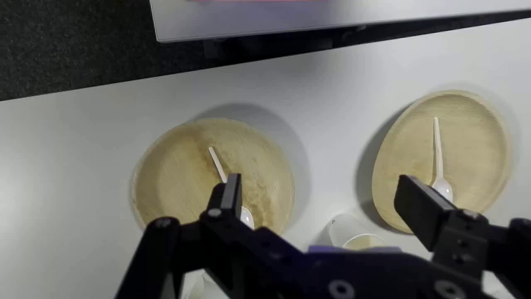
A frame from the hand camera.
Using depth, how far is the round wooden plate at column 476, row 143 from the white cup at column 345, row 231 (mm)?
Best guess: 273 mm.

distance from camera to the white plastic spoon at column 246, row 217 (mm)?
It's roughly 464 mm from the lens.

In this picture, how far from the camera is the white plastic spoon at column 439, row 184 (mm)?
It's roughly 487 mm from the lens.

